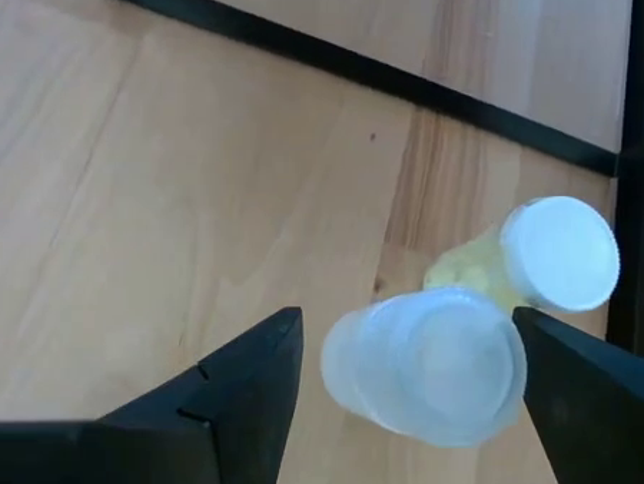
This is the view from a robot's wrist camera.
gripper aperture needed for the white-capped pale yellow bottle (m)? No need to be exact. 0.02 m
